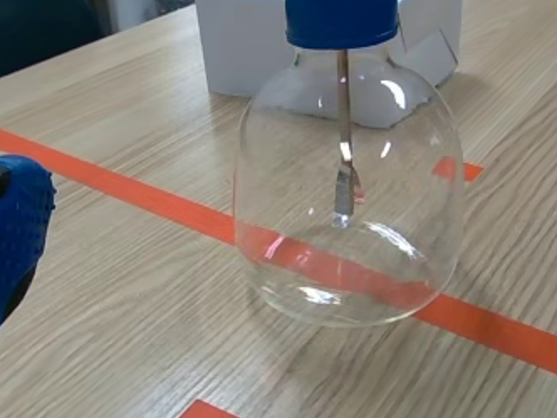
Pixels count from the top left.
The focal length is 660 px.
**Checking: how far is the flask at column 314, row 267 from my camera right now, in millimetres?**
It's 246 mm away.

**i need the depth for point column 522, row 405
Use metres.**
Point column 522, row 405 sits about 0.230 m away.

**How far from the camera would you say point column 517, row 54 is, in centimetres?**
It's roughly 52.8 cm from the lens.

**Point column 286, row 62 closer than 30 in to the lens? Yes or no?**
Yes

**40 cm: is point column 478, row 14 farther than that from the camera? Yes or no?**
Yes

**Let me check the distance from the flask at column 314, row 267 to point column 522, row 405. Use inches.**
Straight line: 3.4 in.

